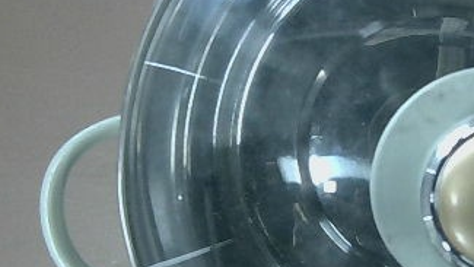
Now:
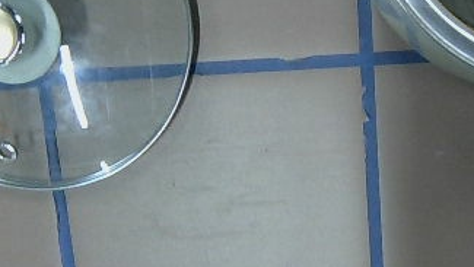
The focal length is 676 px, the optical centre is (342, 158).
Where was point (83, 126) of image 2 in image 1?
out of view
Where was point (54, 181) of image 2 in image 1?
out of view
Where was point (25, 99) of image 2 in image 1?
out of view
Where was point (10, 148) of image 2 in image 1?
out of view
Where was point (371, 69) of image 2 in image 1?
out of view
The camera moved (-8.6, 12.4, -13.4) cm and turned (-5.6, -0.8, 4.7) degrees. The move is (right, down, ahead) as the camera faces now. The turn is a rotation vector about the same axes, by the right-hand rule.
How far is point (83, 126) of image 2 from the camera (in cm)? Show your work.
Match in image 1: out of view, so can't triangulate
Depth ≈ 49.9 cm
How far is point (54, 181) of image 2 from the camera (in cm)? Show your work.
Match in image 1: out of view, so can't triangulate
Depth ≈ 50.3 cm
